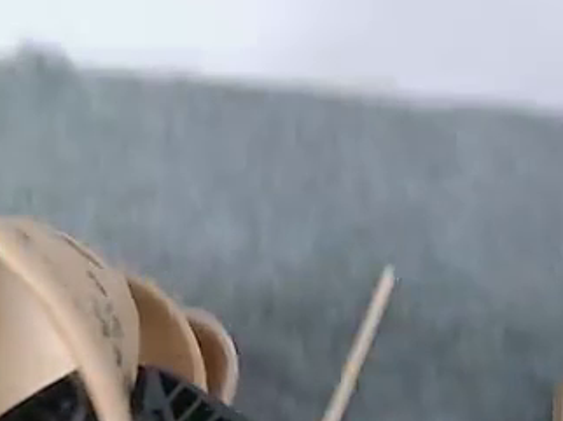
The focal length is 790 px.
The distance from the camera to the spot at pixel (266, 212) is 43.4 centimeters.
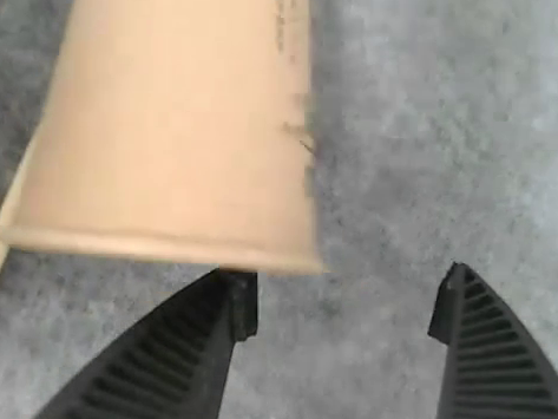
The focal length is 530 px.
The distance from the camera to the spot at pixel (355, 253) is 17.8 centimeters.
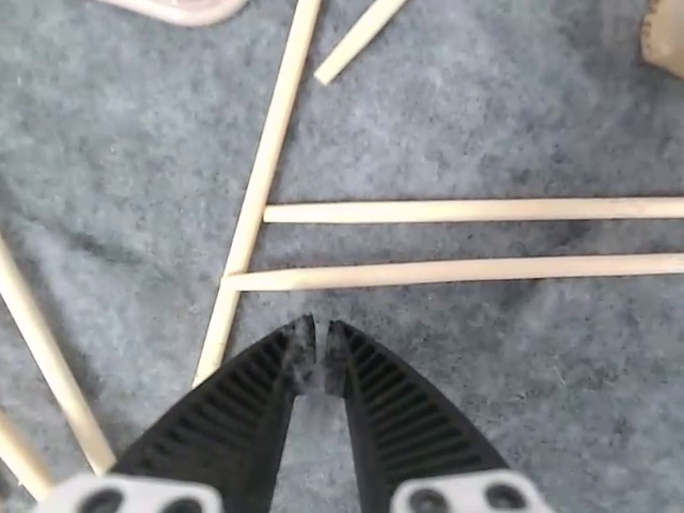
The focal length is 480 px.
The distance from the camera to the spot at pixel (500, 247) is 13.4 centimeters.
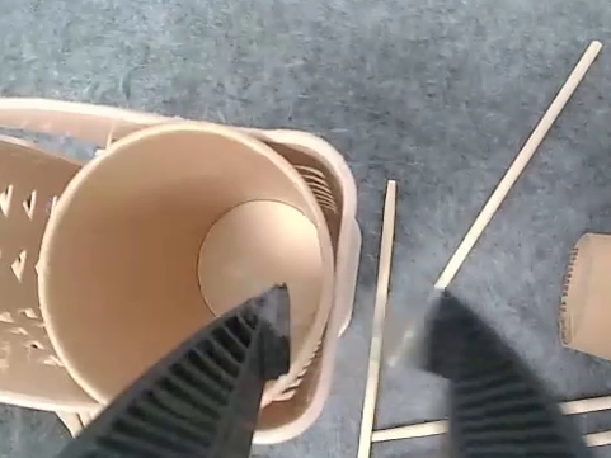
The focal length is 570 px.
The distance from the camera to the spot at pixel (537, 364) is 27.5 centimeters.
